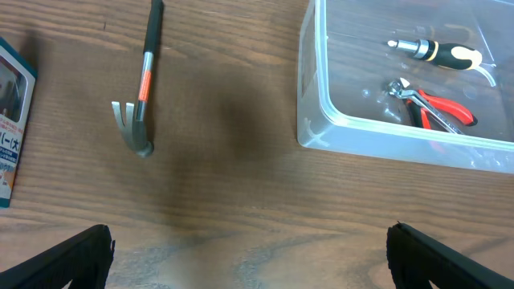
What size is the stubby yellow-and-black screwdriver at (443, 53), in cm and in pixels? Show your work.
Real span ≈ 11.5 cm
Endpoints: (389, 45), (481, 60)
Span in the image = √((481 − 389)² + (60 − 45)²) = 93 px
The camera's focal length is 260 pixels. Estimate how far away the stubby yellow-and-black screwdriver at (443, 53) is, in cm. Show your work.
Depth = focal length × real span / span in the image = 260 × 11.5 / 93 = 32.2 cm
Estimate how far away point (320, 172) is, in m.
0.275
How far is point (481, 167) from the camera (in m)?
0.296
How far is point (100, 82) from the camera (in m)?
0.265
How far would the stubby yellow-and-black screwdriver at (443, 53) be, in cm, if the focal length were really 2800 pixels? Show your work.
Depth = focal length × real span / span in the image = 2800 × 11.5 / 93 = 346.2 cm
